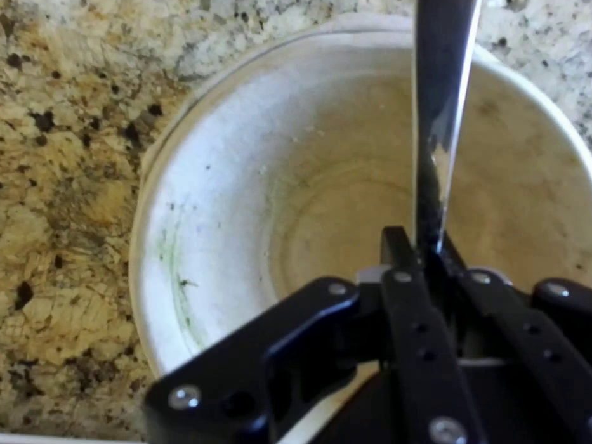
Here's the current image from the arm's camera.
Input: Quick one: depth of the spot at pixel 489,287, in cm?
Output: 11.8 cm
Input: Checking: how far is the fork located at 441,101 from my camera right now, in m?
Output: 0.121 m
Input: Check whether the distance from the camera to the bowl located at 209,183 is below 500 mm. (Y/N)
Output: Y
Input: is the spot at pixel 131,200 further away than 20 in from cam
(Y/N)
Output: N
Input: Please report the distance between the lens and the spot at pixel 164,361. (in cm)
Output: 20.9 cm
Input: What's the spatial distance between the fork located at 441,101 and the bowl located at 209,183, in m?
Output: 0.128 m
